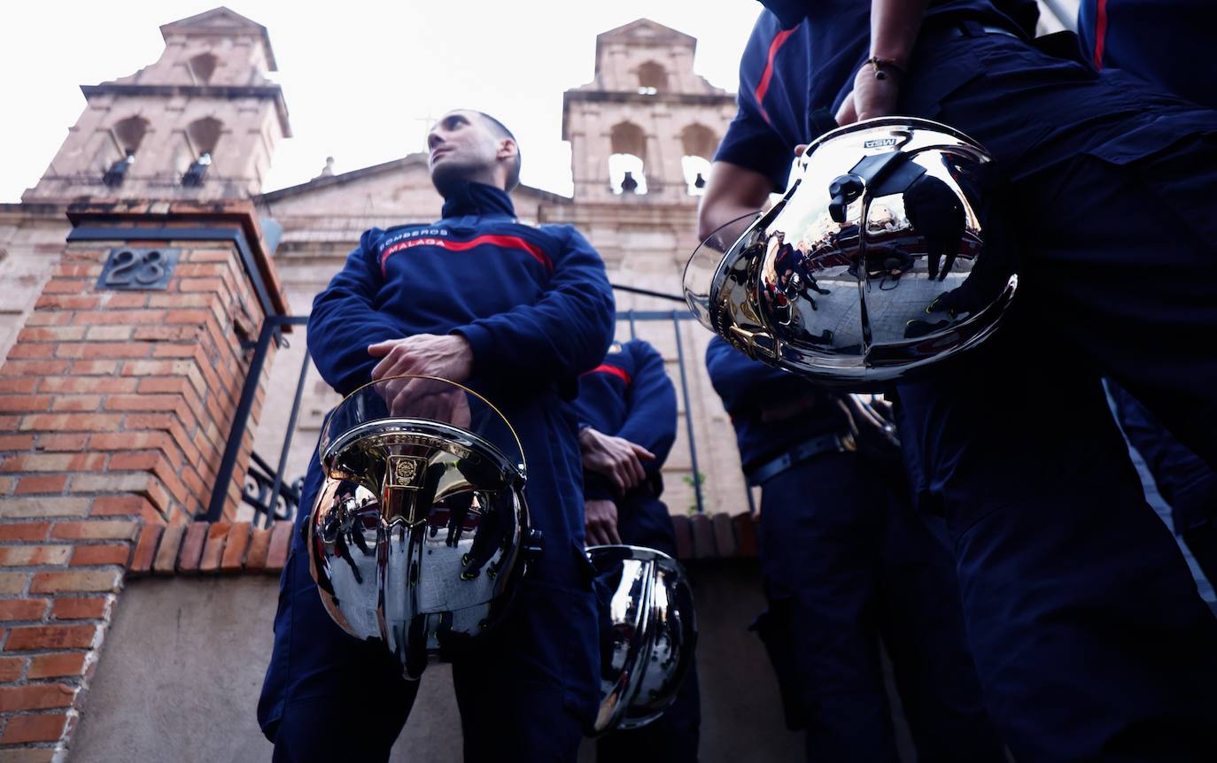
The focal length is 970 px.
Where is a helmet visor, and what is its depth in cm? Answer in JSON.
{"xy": [422, 416], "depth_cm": 104.2}
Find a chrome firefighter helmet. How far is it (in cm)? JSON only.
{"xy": [862, 258], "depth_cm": 92.8}
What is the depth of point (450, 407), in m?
1.054
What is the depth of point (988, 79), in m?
1.027
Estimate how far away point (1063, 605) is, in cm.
89.8
